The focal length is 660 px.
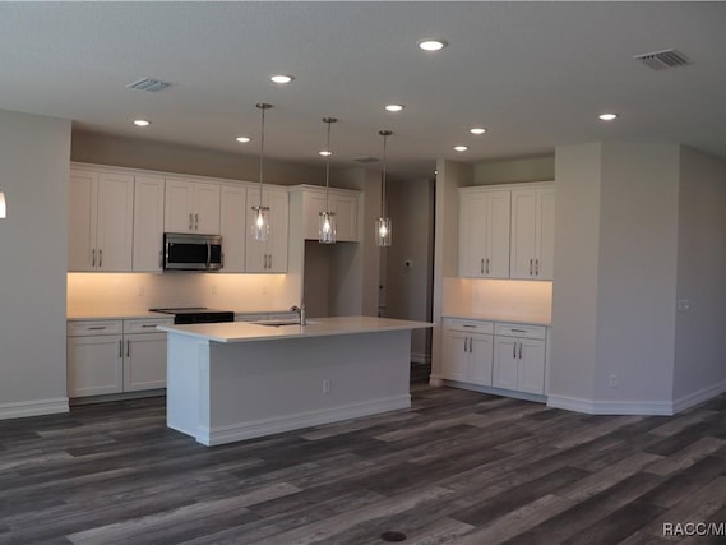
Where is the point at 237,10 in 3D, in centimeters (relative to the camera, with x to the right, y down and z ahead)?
(-64, -134, 338)

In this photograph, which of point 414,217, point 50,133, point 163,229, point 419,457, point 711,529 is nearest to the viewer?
point 711,529

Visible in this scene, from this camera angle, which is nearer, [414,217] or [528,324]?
[528,324]

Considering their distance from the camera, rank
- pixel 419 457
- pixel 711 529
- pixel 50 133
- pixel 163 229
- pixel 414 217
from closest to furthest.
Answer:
pixel 711 529, pixel 419 457, pixel 50 133, pixel 163 229, pixel 414 217

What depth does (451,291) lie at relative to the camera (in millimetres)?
8125

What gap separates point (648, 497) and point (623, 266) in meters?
2.94

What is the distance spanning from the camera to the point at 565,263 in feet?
22.6

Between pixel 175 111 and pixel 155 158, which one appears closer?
pixel 175 111

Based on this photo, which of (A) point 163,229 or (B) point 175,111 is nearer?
(B) point 175,111

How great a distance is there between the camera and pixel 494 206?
7.85 meters

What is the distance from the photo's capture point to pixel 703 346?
7.44m

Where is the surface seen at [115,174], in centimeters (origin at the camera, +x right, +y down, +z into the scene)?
(-255, -101, 676)

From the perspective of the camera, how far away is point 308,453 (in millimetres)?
5012

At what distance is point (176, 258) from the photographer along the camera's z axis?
7.18m

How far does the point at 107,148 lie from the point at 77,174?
2.07 feet

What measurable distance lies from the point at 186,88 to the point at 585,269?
422cm

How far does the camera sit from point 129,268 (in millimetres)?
6916

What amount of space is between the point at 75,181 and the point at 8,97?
132 centimetres

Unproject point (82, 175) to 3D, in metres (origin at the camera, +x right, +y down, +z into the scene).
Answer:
(-2.79, -0.96, 6.52)

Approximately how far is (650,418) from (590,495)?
8.67 feet

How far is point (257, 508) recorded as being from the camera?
12.7 ft

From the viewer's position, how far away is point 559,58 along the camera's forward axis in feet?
13.3

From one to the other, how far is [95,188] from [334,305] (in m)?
3.76
